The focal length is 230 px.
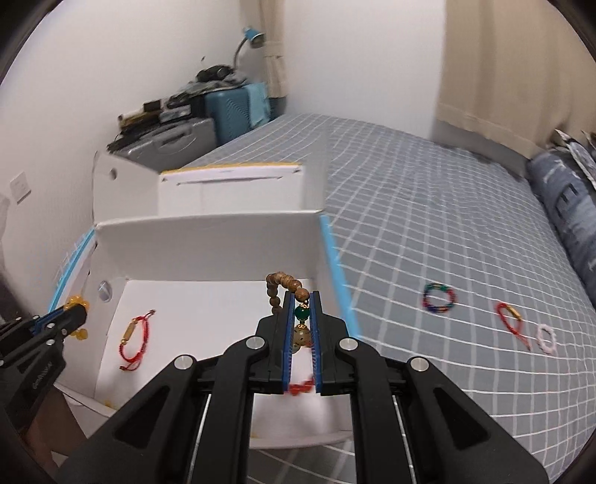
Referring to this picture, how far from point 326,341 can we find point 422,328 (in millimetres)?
267

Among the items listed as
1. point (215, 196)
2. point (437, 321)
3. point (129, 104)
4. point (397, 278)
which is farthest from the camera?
point (129, 104)

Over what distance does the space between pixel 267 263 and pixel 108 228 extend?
0.801ft

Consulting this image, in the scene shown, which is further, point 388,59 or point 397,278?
point 388,59

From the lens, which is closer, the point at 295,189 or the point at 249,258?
the point at 249,258

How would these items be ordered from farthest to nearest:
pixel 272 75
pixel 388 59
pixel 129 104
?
1. pixel 272 75
2. pixel 388 59
3. pixel 129 104

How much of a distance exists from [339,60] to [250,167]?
36.92 inches

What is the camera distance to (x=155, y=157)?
655 millimetres

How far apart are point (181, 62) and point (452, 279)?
1327mm

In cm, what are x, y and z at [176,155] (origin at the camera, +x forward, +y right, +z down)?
(73.7, -49.0, -33.6)

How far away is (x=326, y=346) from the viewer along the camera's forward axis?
7.5 centimetres

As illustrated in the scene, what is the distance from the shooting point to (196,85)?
78.4 centimetres

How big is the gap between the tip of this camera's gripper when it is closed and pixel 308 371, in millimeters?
154

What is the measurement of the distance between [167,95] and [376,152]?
988mm

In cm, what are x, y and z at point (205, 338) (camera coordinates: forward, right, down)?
(25.8, -12.8, 12.3)

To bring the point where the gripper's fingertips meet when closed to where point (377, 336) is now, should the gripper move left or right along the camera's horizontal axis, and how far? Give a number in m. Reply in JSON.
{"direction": "right", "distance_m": 0.094}

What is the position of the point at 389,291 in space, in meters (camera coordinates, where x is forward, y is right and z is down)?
(0.331, 0.130, 0.075)

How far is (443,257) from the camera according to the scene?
0.401 metres

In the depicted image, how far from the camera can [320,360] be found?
0.070 m

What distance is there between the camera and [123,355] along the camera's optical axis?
0.697 feet

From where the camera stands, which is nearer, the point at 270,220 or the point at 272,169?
the point at 270,220

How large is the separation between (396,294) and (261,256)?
0.208m

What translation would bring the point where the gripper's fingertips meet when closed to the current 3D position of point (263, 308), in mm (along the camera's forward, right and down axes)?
(171, -56, 52)

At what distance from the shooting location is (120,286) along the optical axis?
0.288 meters

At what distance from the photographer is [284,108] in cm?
120.9

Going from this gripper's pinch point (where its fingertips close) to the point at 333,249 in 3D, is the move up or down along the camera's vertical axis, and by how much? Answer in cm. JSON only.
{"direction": "up", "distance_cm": 3.0}

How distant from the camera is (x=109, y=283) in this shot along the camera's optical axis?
0.259 m
